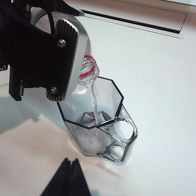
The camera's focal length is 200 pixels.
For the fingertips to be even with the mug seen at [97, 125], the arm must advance 4 inches.
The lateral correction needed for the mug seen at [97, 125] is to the right.
